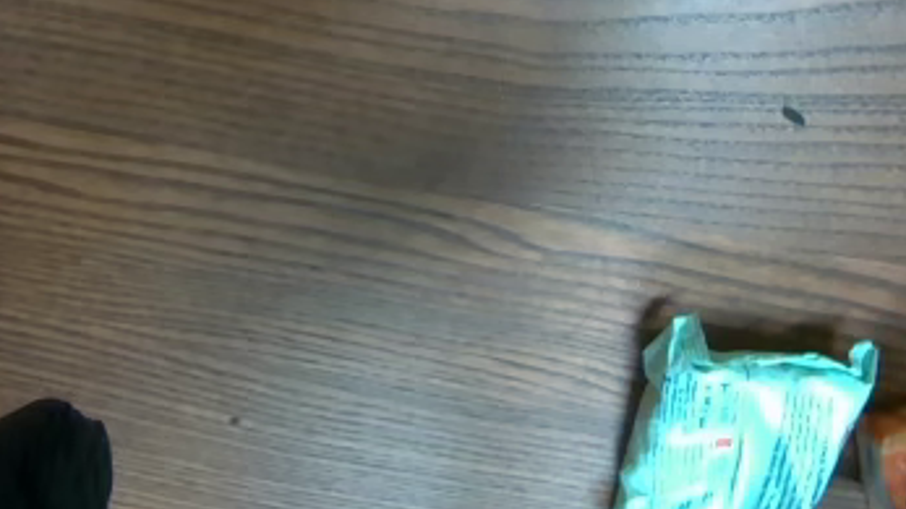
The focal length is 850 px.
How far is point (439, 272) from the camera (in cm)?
28.7
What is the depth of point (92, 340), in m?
0.29
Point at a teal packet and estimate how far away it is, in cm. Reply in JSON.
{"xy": [745, 413], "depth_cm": 26.8}
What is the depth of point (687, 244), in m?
0.28
